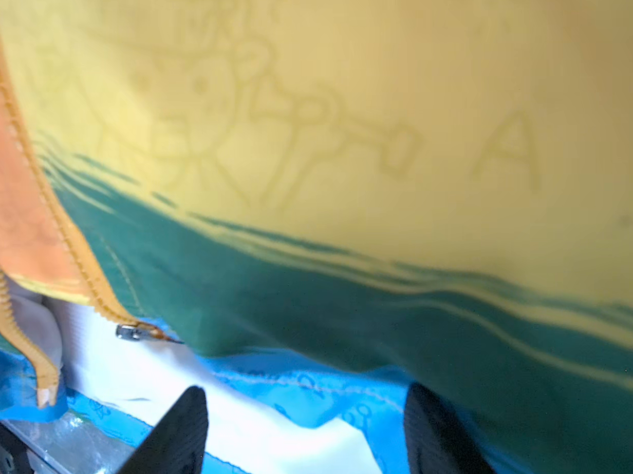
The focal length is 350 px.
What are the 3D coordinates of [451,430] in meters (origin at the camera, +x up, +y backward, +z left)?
(-0.038, -0.077, -0.028)

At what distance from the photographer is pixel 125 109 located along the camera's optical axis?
0.196ft

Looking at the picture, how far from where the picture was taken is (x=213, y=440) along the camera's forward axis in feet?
0.512

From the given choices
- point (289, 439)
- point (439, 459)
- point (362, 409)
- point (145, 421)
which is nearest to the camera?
point (439, 459)

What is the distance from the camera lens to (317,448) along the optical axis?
0.129 meters

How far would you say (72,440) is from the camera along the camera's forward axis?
24.0cm

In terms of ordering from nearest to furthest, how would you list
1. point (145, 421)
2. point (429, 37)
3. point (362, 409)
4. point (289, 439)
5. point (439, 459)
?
point (429, 37), point (439, 459), point (362, 409), point (289, 439), point (145, 421)

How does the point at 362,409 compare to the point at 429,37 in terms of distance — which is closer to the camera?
the point at 429,37

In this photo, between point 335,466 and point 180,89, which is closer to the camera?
point 180,89

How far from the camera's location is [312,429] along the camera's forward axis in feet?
0.407

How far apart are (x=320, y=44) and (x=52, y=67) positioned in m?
0.050

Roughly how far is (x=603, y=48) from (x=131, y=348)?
184 mm

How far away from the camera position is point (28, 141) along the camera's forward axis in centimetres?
7.3

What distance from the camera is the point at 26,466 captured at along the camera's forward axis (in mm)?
303

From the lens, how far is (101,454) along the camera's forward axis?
0.225 m

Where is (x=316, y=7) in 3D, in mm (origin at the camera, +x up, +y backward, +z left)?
(33, -50, 0)

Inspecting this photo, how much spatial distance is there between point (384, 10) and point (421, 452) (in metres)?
0.076

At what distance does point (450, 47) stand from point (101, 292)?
10.7 cm

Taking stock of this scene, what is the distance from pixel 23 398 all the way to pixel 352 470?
0.185 metres

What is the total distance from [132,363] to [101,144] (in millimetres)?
132

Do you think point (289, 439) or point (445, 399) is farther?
point (289, 439)

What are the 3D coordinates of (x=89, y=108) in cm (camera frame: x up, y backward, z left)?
(2.3, -6.1, 4.2)

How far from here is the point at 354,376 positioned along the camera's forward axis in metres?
0.102
